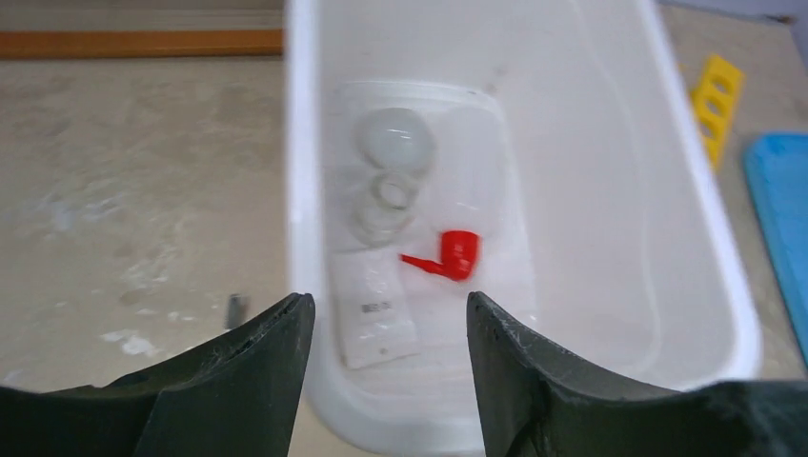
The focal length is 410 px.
Operator: If the gripper visits the red cap at column 458, row 242 and then comes home, is the homeward part of the trip rightward as seen from the wrist camera? Return JSON.
Robot: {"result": "no"}
Operator: Which direction, right or left, do you sweep the red cap at column 458, row 242 to get it farther from the gripper, as the camera sees it? Return JSON.
Robot: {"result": "right"}
